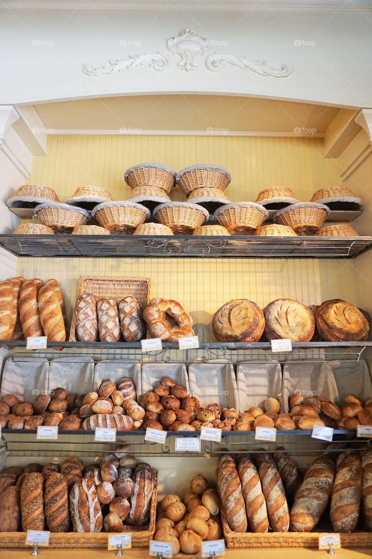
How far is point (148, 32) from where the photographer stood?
8.11ft

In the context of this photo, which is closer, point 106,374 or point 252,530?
point 252,530

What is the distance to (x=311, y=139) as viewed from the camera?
3.02m

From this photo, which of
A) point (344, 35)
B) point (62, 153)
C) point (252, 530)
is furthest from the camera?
point (62, 153)

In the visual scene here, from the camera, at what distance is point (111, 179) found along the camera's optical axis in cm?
293

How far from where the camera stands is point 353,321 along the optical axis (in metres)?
2.28

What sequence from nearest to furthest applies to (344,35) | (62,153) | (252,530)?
(252,530)
(344,35)
(62,153)

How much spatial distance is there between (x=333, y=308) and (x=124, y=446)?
1588 millimetres

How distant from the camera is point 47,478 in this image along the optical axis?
84.4 inches

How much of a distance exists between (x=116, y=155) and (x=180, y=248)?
100cm

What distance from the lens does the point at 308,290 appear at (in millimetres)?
2732

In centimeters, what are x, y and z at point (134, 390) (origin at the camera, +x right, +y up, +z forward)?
(-34, -71, 240)

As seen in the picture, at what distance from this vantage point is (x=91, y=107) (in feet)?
8.95

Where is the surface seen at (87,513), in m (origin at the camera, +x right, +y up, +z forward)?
(-0.52, -1.23, 1.96)

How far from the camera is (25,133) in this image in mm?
2715

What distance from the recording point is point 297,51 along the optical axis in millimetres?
2488

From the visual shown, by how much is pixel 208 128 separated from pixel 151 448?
241 cm

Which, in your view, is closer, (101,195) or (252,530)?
(252,530)

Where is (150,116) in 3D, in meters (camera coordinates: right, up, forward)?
(-0.27, 1.24, 2.83)

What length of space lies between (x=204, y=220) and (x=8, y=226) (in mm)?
1400

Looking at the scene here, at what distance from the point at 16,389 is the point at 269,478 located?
1699 millimetres

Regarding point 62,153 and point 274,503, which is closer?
point 274,503

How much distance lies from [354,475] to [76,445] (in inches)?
68.4
